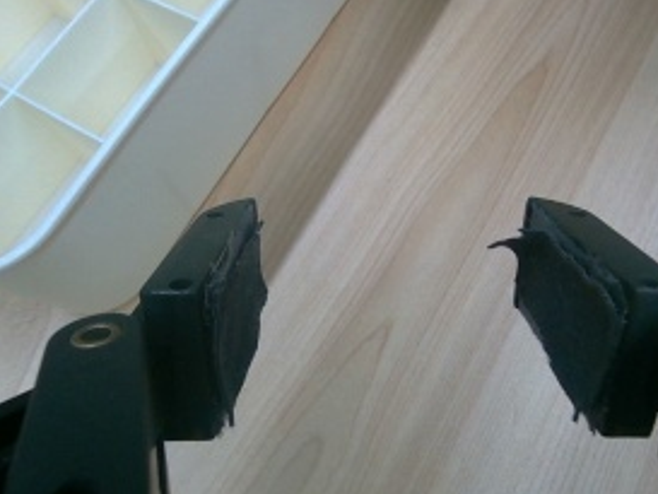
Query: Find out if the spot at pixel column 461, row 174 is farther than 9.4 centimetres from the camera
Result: yes
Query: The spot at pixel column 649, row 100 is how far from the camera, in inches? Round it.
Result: 9 inches
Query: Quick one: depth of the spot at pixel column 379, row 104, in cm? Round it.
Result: 23 centimetres
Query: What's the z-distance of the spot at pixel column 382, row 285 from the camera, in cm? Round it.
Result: 21 centimetres
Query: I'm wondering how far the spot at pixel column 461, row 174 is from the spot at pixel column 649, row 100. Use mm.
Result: 94 millimetres
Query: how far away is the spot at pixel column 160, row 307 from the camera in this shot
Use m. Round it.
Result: 0.08 metres
